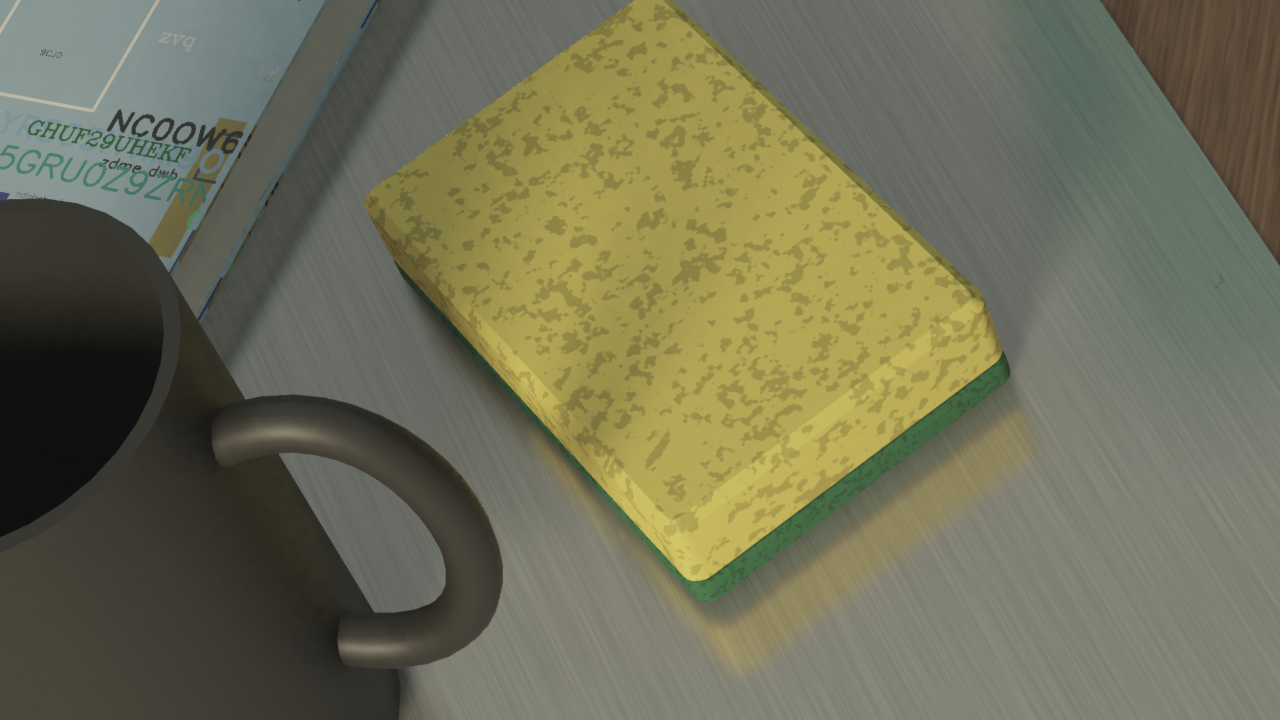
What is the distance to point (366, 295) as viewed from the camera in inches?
34.70

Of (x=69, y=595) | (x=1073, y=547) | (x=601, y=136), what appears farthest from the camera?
(x=601, y=136)

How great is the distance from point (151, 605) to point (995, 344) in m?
0.169

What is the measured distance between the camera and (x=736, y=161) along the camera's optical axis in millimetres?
841

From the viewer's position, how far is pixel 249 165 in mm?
897

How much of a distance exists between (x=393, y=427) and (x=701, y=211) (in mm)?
113

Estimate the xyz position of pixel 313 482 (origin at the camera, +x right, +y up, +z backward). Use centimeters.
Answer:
(-6.3, -2.3, -85.7)

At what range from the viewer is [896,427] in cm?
81.2

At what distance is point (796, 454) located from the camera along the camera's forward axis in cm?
80.1

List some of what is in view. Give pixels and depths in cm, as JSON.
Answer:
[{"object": "mug", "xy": [188, 509], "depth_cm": 74.0}]

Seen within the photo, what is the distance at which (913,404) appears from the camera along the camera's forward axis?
81.1 cm

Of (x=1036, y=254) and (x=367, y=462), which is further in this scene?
(x=1036, y=254)

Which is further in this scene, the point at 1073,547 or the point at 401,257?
the point at 401,257

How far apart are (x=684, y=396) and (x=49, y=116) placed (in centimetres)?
17.2

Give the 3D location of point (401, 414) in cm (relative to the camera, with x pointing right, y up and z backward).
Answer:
(-4.6, -1.0, -86.1)

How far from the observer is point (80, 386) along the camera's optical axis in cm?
80.2

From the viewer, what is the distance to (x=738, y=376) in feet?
2.660

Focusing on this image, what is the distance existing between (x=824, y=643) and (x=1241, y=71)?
0.143 m
